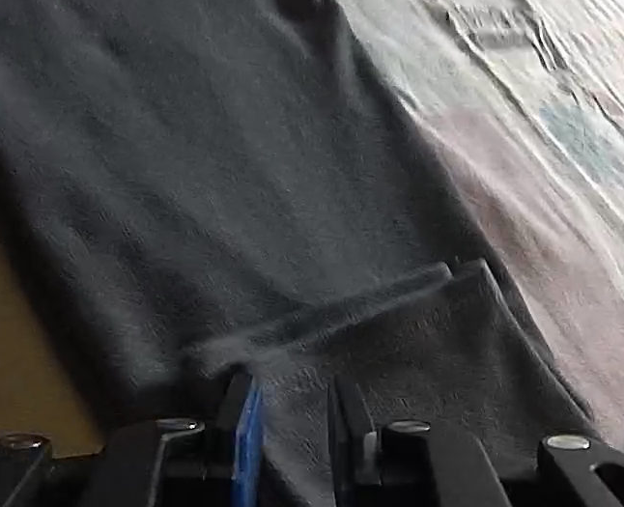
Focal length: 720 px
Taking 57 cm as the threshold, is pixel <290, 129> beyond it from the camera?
Nope.
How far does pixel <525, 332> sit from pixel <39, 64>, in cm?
I'd say 19.0 cm.
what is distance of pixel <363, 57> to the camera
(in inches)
The camera is 12.1 in from pixel <363, 57>.
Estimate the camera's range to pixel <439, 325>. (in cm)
Looks like 22.4 cm.
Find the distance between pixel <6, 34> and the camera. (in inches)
Roughly 9.0 in.
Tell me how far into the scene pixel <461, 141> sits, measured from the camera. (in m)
It's about 0.340 m away.
